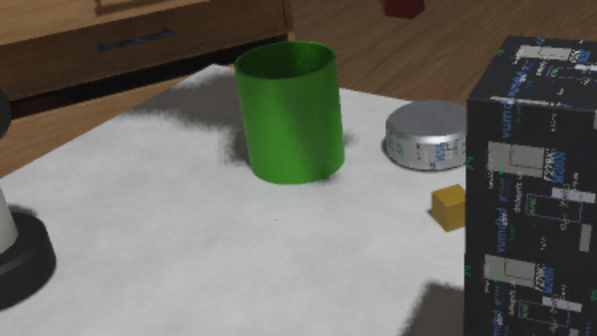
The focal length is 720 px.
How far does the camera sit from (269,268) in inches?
21.64

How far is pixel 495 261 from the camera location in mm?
313

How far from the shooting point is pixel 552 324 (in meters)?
0.32

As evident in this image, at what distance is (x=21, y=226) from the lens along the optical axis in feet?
1.89

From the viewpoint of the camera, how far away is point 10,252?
545mm

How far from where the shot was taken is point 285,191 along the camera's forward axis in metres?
0.64

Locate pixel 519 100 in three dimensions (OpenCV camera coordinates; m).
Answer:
(0.085, -0.026, 0.275)

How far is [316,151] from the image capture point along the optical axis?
64.0cm

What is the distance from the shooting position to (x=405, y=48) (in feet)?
8.57

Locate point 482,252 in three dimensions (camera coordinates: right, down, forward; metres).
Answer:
(0.082, 0.037, 0.314)

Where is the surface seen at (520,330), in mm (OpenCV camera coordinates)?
(103, 75, 326)

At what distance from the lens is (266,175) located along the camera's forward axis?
65.8 cm
